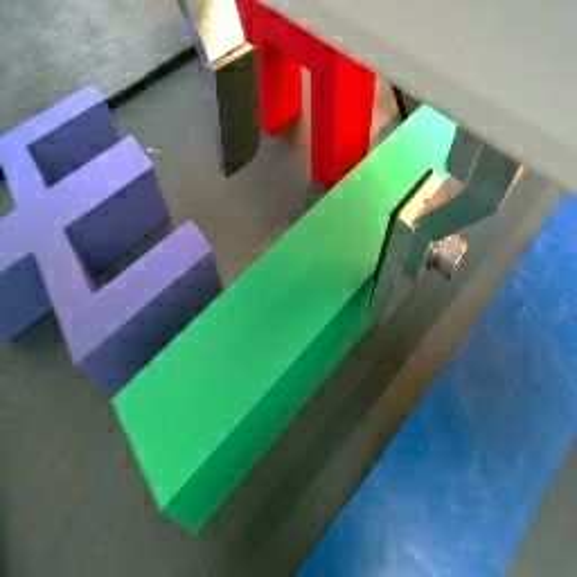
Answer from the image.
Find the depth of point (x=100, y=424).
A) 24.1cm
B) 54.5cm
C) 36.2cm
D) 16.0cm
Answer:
D
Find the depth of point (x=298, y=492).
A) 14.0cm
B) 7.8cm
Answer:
A
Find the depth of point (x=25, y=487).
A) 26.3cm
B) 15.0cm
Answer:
B
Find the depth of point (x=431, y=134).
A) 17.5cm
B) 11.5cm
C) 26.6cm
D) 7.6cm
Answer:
A
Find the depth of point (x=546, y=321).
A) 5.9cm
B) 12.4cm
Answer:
B
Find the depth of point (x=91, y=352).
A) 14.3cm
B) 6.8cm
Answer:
A
